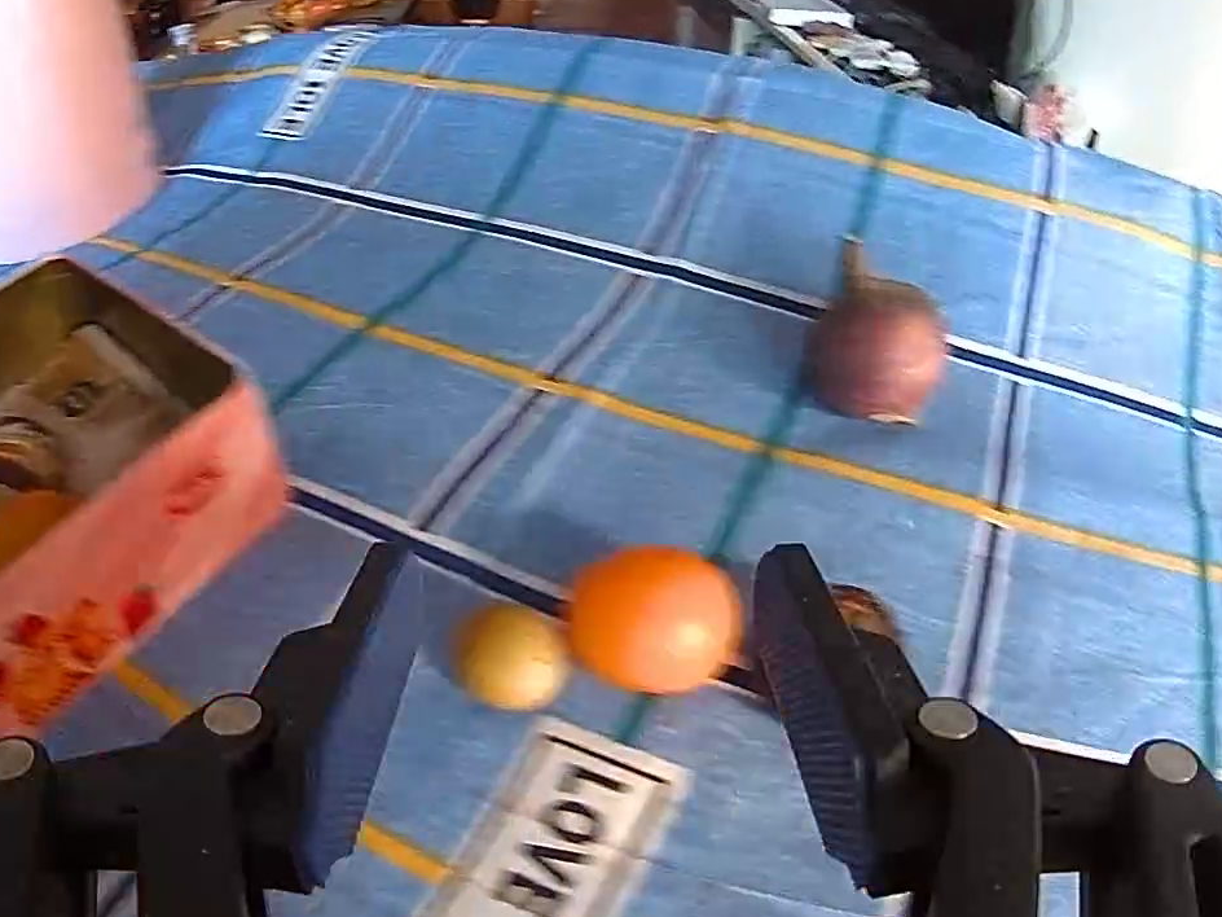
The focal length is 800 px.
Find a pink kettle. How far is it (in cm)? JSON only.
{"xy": [25, 106], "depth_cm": 32.2}
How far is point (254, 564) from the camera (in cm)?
21.0
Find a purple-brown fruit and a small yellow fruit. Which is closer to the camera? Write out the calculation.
Purple-brown fruit: at (875, 355), depth ≈ 23.9 cm
Small yellow fruit: at (513, 657), depth ≈ 16.9 cm
Depths: 16.9 < 23.9
Closer: small yellow fruit
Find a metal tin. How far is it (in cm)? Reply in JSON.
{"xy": [148, 501], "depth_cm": 17.9}
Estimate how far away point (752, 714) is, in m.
0.175
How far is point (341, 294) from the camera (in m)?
0.317
